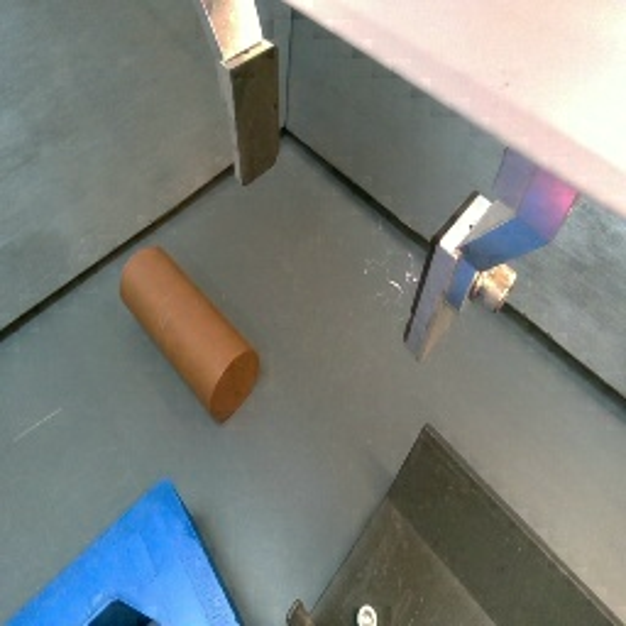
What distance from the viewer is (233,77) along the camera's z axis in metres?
0.133

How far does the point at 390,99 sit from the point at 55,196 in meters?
0.278

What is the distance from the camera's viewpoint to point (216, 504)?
0.739 feet

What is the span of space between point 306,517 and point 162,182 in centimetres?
23.9

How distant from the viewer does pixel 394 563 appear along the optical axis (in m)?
0.205

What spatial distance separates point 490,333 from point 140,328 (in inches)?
10.24

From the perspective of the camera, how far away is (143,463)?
0.237m

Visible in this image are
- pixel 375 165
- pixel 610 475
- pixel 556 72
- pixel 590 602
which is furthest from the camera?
pixel 375 165

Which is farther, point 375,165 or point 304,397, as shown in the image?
point 375,165

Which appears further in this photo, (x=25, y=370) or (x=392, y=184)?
(x=392, y=184)

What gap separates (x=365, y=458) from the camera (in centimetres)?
23.9

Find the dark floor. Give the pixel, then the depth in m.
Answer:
(284, 294), 0.300 m

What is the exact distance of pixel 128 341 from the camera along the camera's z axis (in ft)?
0.915

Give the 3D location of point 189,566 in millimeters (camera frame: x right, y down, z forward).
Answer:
(-50, 81, 164)

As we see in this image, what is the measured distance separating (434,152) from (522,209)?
242mm

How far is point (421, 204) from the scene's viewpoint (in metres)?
0.318

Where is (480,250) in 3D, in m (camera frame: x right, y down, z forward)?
(0.048, -0.013, 0.104)

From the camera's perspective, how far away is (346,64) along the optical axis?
0.357 metres
